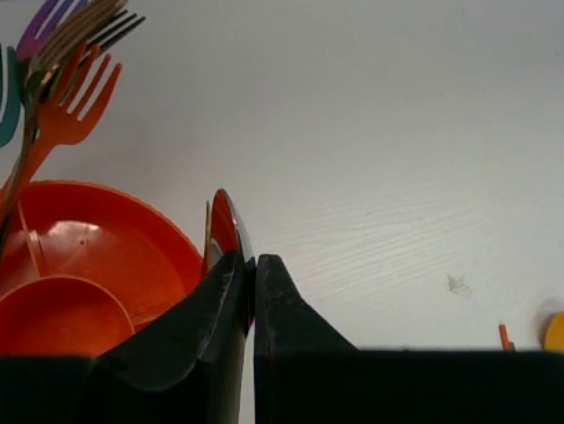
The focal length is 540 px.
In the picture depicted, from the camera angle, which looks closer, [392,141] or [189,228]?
[189,228]

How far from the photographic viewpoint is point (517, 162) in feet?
1.48

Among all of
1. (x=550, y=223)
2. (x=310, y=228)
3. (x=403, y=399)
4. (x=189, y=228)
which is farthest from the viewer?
(x=550, y=223)

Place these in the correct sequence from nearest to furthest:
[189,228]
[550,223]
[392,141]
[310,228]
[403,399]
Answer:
[403,399], [189,228], [310,228], [392,141], [550,223]

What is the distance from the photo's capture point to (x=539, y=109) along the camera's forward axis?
1.533 ft

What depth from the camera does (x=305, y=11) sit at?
0.40 metres

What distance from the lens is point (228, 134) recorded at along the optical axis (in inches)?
14.49

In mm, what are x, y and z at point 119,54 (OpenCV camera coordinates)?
(-107, -103, 350)

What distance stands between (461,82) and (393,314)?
199 millimetres

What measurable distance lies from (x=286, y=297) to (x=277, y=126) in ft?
0.93

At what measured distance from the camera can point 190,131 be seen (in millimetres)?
359

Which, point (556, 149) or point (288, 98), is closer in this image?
point (288, 98)

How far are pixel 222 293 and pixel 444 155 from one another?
0.35 meters

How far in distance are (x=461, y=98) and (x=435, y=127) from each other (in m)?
0.04

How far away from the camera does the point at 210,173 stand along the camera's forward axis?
359mm

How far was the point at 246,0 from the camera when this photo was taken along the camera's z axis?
0.39 m

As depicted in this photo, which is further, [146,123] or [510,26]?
[510,26]

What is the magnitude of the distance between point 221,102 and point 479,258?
9.10 inches

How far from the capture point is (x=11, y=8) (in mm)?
331

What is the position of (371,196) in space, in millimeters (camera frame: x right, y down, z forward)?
(66, -11, 398)

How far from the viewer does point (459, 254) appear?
16.41 inches

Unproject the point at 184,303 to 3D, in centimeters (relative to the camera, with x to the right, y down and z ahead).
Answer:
(-1.9, 1.7, 10.4)

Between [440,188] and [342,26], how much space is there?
5.73 inches
